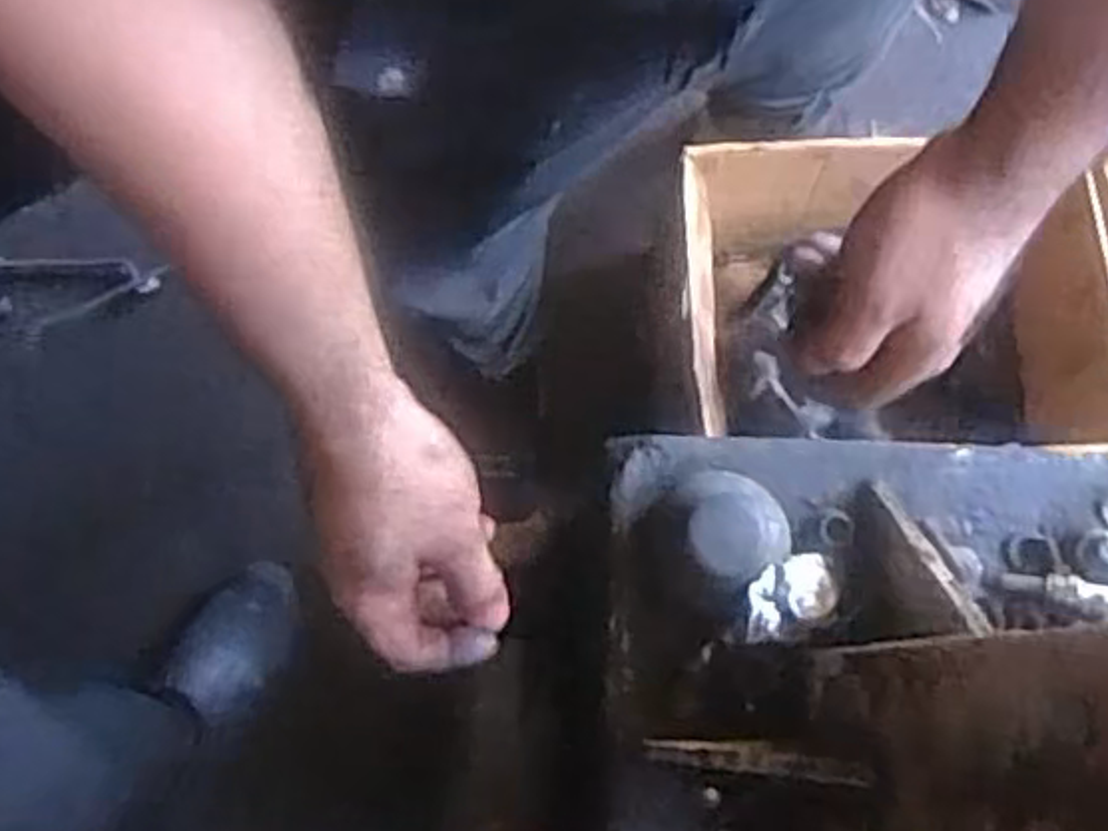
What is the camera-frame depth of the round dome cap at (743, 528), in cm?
62.9
